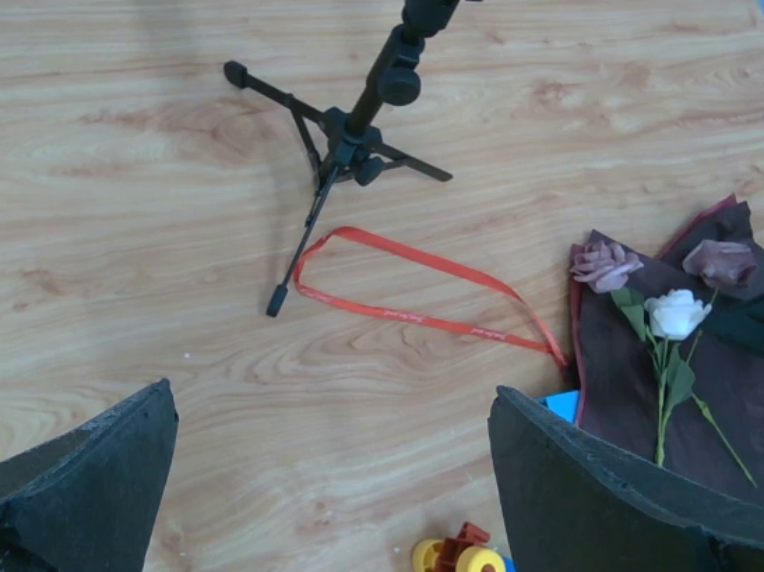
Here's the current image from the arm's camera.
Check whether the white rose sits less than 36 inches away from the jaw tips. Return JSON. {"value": true}
